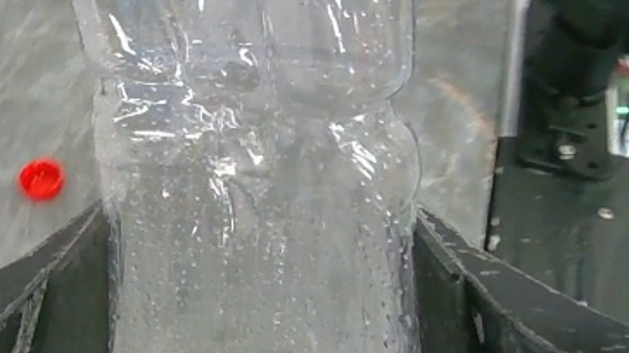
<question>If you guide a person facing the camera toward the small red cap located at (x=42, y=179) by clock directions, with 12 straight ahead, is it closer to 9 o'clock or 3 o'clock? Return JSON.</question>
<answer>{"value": "3 o'clock"}</answer>
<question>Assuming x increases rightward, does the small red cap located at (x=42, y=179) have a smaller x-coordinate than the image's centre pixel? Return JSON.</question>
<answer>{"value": "yes"}</answer>
